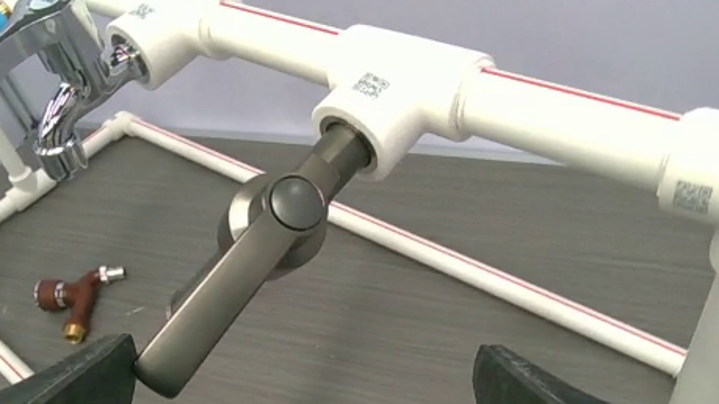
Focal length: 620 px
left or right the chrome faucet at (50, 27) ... left
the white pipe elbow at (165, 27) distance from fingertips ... 21.8 centimetres
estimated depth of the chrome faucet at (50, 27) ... 26.2 centimetres
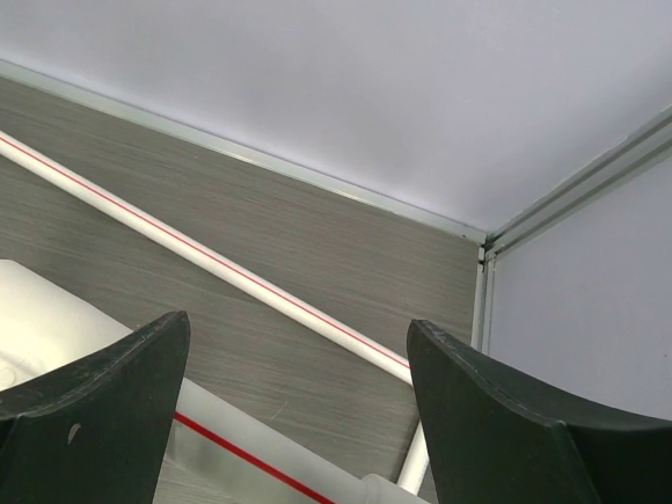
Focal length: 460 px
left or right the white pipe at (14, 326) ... left
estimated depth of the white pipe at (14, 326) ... 13.5 centimetres
